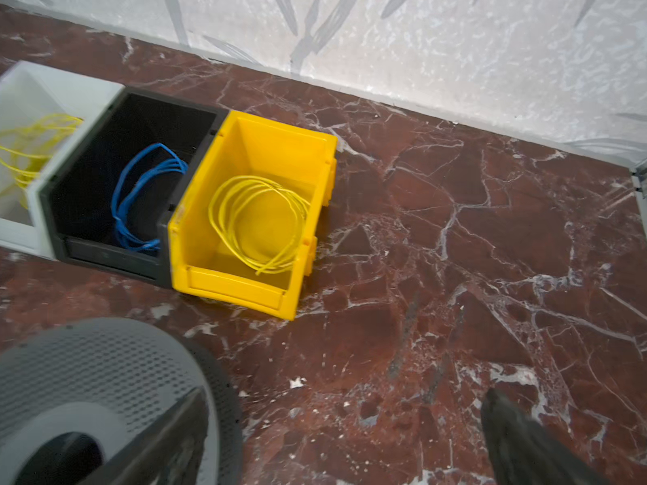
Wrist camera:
Planning a pinch grasp on the yellow bin at (260, 147): how wide is it?
Answer: 12.3 cm
Longest visible extent of the yellow bin at (260, 147)?
Answer: 17.8 cm
How far does the camera sit from the black bin at (147, 118)?
Answer: 31.5 cm
Depth-wise, the grey spool at (98, 374) or the white bin at (34, 91): which comes first?
Answer: The grey spool
What's the length of the vector from the yellow bin at (260, 147) to the black bin at (147, 118)?
Answer: 13.6 cm
